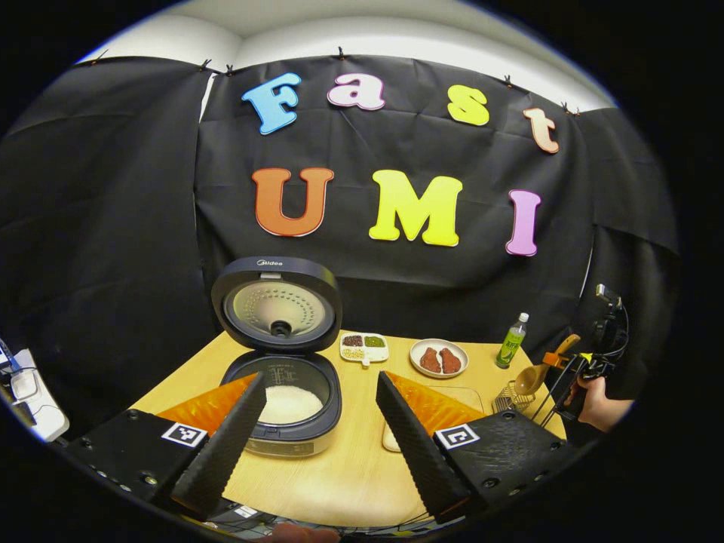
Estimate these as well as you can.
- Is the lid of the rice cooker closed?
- No, the rice cooker's lid is open.
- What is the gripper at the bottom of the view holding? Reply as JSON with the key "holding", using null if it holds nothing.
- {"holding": null}
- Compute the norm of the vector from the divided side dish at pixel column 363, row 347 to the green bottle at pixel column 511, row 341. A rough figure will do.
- 46 cm
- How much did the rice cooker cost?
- Can't tell from the photo.
